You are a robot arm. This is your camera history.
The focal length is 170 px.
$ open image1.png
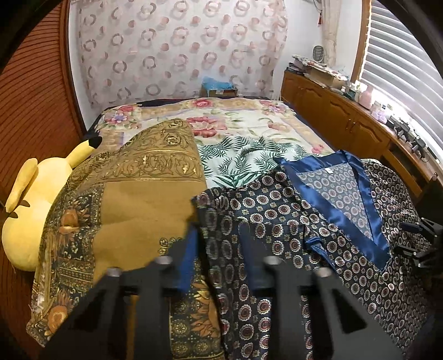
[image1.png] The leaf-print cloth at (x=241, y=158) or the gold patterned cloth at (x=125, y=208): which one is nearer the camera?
the gold patterned cloth

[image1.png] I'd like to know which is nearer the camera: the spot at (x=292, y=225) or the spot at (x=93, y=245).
the spot at (x=93, y=245)

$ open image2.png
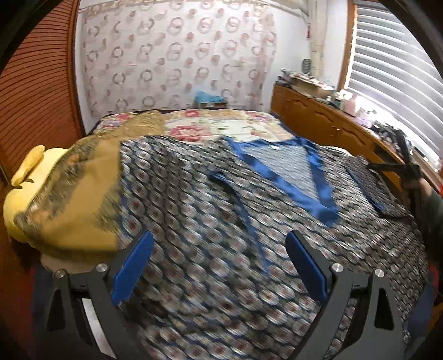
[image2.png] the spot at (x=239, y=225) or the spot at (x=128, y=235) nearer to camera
the spot at (x=128, y=235)

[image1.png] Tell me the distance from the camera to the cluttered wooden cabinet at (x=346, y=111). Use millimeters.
1055mm

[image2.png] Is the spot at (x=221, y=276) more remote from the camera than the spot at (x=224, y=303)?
yes

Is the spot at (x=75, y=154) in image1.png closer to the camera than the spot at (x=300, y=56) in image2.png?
yes

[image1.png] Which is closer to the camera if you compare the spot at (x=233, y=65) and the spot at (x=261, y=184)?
the spot at (x=261, y=184)

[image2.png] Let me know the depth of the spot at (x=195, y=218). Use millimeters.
193mm

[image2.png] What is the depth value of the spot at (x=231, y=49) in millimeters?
1458mm

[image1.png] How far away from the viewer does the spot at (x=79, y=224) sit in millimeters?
109mm

